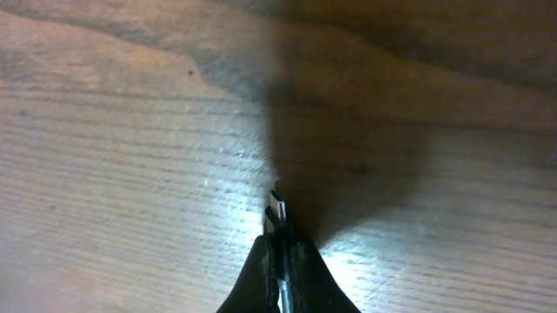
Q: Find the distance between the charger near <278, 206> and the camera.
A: 90 mm
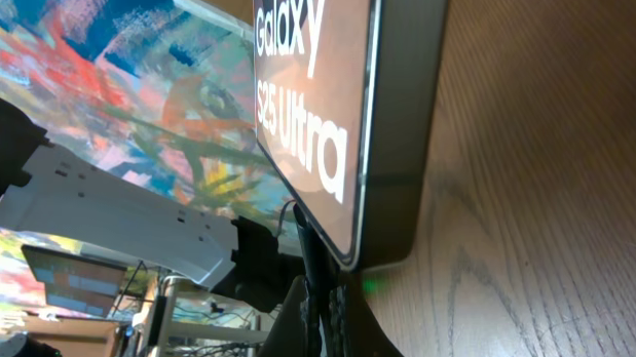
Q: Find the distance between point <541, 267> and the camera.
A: 246 mm
